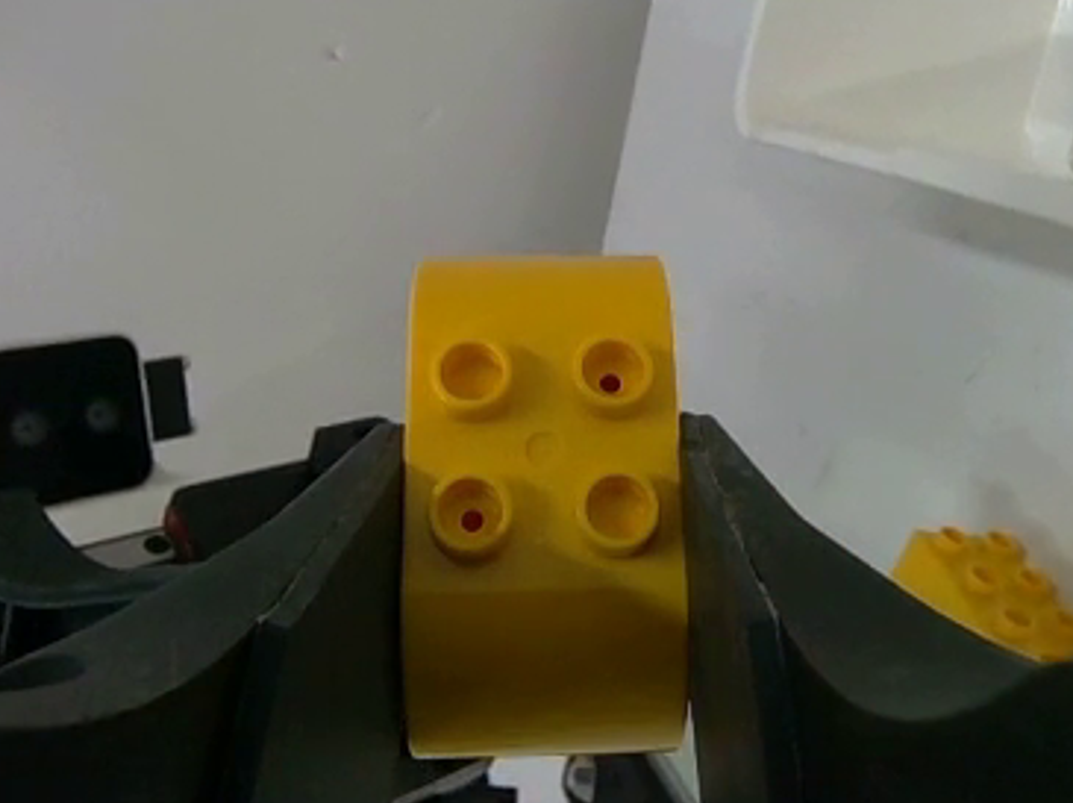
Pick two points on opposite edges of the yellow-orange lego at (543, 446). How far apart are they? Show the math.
True size ≈ 5.6 cm
Endpoints: (543, 260), (543, 751)
Apparent size = 751 - 260 = 491 px
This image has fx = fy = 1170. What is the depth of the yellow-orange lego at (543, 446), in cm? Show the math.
Distance from the camera = focal length × true size / apparent size = 1170 × 5.6 / 491 = 13.3 cm
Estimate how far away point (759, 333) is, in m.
0.489
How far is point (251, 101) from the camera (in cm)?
67.5
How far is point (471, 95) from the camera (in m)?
0.717
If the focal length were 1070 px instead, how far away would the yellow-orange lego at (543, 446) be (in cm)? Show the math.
Distance from the camera = focal length × true size / apparent size = 1070 × 5.6 / 491 = 12.2 cm
